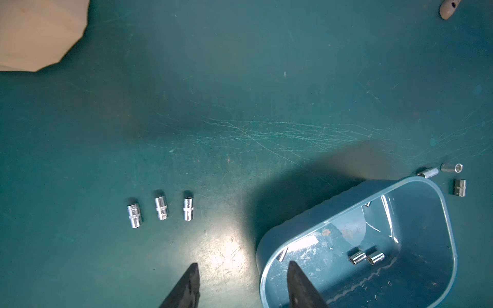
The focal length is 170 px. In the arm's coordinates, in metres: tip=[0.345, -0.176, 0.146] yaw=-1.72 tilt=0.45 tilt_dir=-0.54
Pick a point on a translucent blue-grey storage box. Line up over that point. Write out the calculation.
Translucent blue-grey storage box: pixel (389, 217)
Spot straight below the gripper: (226, 195)
Error right in the image ≈ 0.248 m
Error up in the image ≈ -0.041 m
Image right, in the arm's axes = (cos(yaw), sin(yaw)) = (cos(-1.72), sin(-1.72)) = (-0.149, -0.989)
Image up, in the arm's axes = (-sin(yaw), cos(yaw)) = (0.989, -0.149)
Move = error right * image right + error up * image up = 0.248 * (-0.149, -0.989) + (-0.041) * (0.989, -0.149) = (-0.078, -0.239) m
Target = tip + move = (0.345, -0.176) + (-0.078, -0.239) = (0.267, -0.415) m
Distance to move = sqrt((-0.078)^2 + (-0.239)^2) = 0.251 m
Lined up before moving (within 0.02 m)? 0.251 >= 0.02, so no
